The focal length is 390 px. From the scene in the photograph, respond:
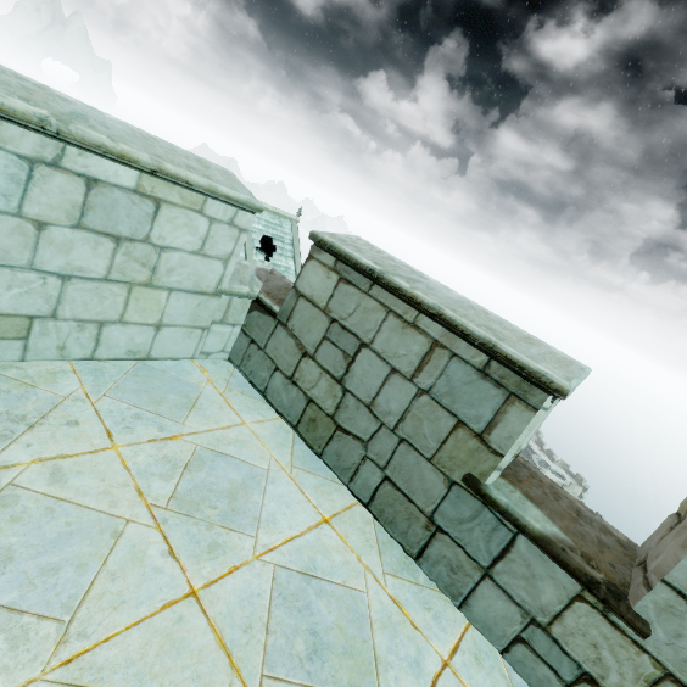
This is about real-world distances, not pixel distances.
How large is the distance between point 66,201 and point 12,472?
1616mm

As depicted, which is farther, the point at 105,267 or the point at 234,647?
the point at 105,267

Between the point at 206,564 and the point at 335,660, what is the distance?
821 millimetres

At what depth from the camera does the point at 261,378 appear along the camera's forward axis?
12.7ft

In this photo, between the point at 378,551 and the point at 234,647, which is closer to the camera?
the point at 234,647

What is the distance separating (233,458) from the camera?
294cm

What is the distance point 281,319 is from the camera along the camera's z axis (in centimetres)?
375

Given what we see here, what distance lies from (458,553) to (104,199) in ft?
11.1

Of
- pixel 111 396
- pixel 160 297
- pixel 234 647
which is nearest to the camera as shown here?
pixel 234 647

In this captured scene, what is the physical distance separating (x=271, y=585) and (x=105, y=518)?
0.97 m

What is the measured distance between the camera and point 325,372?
11.2ft

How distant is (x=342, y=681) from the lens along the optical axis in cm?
195

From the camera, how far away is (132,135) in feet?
9.00

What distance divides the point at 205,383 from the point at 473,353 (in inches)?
94.1

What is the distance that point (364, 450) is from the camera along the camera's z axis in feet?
10.3

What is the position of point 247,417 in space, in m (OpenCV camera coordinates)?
(-0.85, 0.65, 3.48)

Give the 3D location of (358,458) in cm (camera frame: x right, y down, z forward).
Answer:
(13, 93, 319)

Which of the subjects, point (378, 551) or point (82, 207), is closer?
point (82, 207)

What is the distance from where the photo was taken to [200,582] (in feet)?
6.68

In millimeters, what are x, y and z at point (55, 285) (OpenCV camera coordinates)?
(-1975, -399, 2648)

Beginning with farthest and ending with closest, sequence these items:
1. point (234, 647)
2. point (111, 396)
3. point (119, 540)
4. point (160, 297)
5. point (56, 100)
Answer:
point (160, 297) → point (111, 396) → point (56, 100) → point (119, 540) → point (234, 647)

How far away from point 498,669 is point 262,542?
1.63m

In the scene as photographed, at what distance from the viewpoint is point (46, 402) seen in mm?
2568
